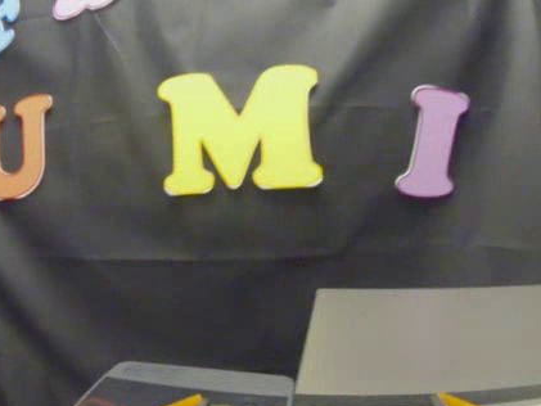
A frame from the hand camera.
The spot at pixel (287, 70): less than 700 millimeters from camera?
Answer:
Yes.
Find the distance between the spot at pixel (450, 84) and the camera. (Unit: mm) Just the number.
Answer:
529
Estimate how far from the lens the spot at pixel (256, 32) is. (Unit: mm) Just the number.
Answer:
552
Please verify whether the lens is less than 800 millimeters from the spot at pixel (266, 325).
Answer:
Yes.
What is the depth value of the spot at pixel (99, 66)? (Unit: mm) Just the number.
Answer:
579
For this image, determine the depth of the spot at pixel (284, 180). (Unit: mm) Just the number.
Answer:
557
